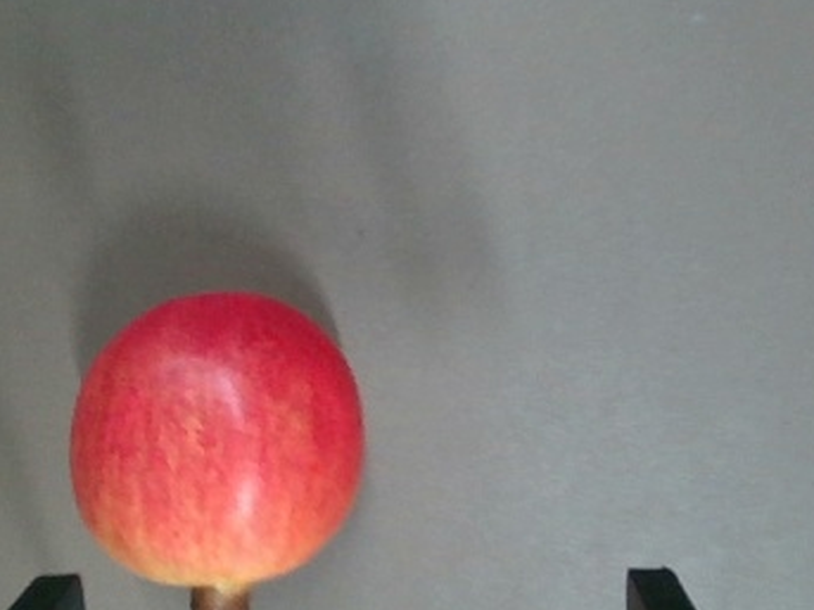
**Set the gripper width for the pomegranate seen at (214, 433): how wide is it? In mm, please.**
75 mm

